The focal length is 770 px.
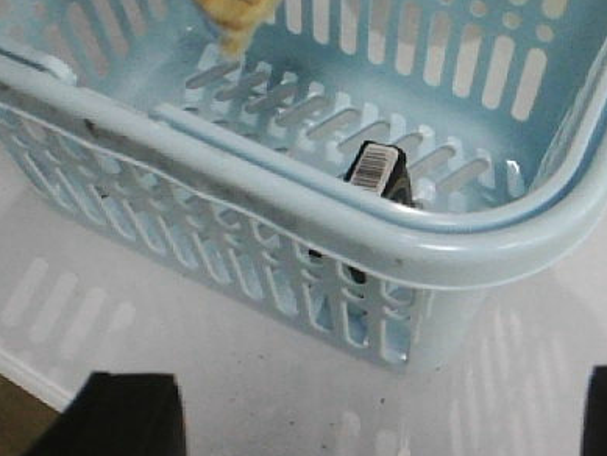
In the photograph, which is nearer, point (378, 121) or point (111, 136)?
point (111, 136)

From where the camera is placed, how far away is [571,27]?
37.0 cm

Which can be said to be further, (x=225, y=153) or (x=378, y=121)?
(x=378, y=121)

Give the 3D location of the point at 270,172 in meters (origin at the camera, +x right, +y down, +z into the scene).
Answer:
(-0.010, -0.017, 0.236)

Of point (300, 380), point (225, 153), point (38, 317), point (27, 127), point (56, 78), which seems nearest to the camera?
point (225, 153)

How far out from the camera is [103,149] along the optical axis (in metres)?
0.261

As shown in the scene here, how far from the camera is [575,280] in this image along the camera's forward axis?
1.363 feet

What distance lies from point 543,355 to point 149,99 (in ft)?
0.925

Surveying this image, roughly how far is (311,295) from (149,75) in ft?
0.721

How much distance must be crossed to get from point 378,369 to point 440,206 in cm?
10.2

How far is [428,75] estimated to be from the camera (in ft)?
1.488

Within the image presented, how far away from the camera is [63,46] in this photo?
1.424 feet

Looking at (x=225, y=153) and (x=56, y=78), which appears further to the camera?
(x=56, y=78)

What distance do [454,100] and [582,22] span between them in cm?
10.5

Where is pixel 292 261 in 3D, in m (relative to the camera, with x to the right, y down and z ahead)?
(-0.004, 0.014, 0.319)

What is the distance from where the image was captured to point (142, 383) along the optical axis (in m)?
0.106

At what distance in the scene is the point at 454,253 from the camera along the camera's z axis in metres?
0.217

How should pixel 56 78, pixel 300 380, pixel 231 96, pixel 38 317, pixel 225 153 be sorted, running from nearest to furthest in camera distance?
pixel 225 153 < pixel 56 78 < pixel 300 380 < pixel 38 317 < pixel 231 96

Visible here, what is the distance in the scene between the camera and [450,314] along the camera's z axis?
311mm

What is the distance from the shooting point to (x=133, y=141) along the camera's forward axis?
0.247m

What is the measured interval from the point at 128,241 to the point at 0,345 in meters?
0.082

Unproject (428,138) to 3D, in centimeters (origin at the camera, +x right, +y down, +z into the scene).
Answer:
(7.6, -5.5, 46.4)

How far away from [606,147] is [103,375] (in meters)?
0.179
